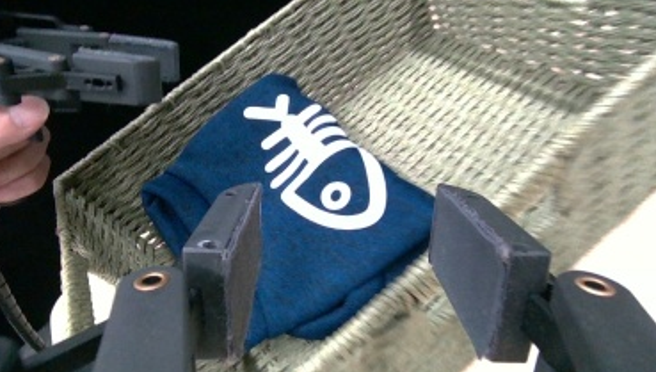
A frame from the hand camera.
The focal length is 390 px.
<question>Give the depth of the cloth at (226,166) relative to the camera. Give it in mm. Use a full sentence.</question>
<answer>The cloth at (226,166) lies at roughly 308 millimetres from the camera.</answer>
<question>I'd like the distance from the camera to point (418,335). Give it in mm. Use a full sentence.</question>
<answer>The camera sees point (418,335) at a depth of 169 millimetres.</answer>
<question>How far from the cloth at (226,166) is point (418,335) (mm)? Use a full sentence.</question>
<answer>The Euclidean distance from point (418,335) to the cloth at (226,166) measures 201 millimetres.</answer>
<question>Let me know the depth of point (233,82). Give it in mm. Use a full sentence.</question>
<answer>The camera is separated from point (233,82) by 334 millimetres.</answer>
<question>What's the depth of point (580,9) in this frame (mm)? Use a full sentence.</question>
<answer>The depth of point (580,9) is 279 millimetres.</answer>
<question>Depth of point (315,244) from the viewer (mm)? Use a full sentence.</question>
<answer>The distance between the lens and point (315,244) is 260 millimetres.</answer>
